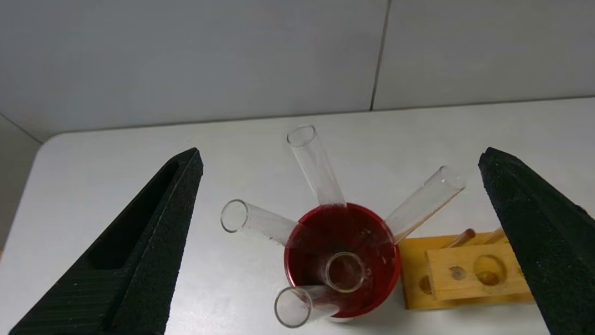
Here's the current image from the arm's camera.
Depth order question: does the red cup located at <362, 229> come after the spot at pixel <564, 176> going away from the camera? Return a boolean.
False
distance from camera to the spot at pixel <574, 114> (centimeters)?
About 39.6 centimeters.
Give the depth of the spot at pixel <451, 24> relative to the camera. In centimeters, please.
About 31.0 centimeters.
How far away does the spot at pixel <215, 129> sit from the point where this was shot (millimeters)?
About 429 millimeters.
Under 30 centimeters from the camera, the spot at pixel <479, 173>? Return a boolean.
False
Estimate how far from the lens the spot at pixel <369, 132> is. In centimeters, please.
About 40.8 centimeters.
